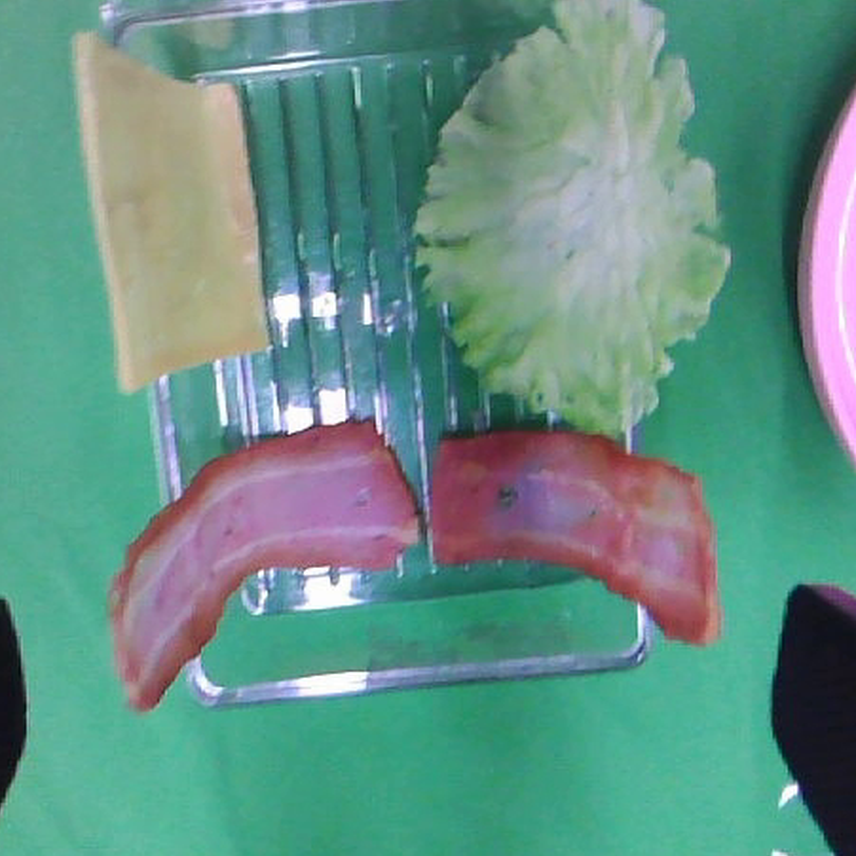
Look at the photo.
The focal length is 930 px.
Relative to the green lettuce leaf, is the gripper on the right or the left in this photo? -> Left.
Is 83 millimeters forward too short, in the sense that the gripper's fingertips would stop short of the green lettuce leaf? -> Yep.
